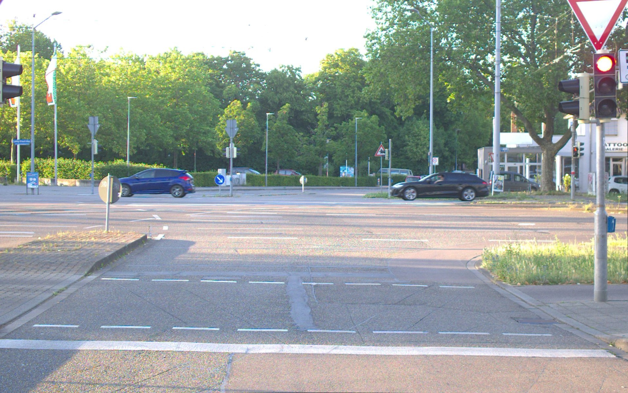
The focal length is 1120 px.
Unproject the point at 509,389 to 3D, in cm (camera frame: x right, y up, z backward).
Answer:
(149, -148, -847)

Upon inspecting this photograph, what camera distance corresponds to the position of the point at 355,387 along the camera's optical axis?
8.42 m

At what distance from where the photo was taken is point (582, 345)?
1098 centimetres

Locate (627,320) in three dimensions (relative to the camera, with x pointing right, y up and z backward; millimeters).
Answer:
(3598, -1443, -12782)

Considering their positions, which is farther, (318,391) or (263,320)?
(263,320)

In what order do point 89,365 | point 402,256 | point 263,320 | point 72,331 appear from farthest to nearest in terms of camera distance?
point 402,256
point 263,320
point 72,331
point 89,365

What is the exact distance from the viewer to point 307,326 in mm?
11750

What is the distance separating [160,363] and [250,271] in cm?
825

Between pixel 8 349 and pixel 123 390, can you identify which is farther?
pixel 8 349

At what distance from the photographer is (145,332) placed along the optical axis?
11.2 metres

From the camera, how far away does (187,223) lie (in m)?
29.5

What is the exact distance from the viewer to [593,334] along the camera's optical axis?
11818 millimetres

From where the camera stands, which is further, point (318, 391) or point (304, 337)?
point (304, 337)

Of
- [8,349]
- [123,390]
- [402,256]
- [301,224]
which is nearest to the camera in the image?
[123,390]

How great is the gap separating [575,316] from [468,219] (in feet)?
63.1

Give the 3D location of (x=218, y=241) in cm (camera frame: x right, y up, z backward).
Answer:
(-202, -104, -2417)

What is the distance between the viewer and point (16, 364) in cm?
916

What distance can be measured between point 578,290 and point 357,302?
3578mm

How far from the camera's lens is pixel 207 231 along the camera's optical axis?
1069 inches

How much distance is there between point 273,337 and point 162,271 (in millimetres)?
6486

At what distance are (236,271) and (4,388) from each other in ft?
30.2

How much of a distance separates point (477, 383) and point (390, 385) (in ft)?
2.21

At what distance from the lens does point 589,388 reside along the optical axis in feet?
28.2
